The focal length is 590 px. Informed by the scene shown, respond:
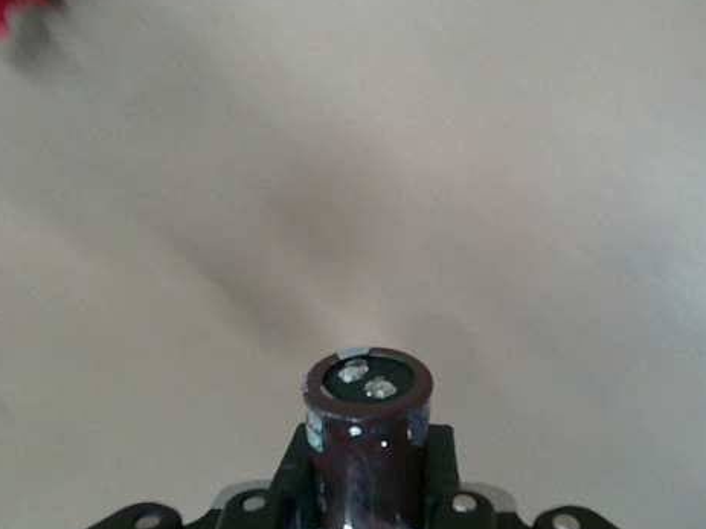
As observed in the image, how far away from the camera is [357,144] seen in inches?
8.04

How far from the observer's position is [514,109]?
0.192 m

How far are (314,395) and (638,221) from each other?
13.3 centimetres

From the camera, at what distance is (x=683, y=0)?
0.173 m

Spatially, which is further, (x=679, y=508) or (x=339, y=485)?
(x=679, y=508)

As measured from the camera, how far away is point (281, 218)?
0.715 ft

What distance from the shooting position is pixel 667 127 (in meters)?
0.187

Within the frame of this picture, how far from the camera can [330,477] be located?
0.137m

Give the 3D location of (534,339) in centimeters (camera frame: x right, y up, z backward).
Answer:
(6.9, -2.9, -22.1)

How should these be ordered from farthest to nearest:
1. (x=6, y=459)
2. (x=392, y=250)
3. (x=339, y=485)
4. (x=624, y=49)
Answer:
(x=6, y=459) > (x=392, y=250) > (x=624, y=49) > (x=339, y=485)

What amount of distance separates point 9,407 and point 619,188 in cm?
26.3

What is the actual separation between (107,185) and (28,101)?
38 millimetres

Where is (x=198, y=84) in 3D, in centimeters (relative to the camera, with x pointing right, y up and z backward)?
(-5.2, 6.1, -20.5)

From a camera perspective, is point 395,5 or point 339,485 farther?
point 395,5

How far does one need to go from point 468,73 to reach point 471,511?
13.6cm

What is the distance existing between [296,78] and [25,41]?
0.093 meters

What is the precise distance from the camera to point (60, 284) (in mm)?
241

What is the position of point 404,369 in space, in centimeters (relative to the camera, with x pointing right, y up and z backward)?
(1.3, -2.6, -14.8)

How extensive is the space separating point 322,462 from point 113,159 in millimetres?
141

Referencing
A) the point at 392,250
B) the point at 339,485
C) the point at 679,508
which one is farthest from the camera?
the point at 679,508

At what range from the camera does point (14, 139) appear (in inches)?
8.73

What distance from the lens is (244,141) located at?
21.0cm
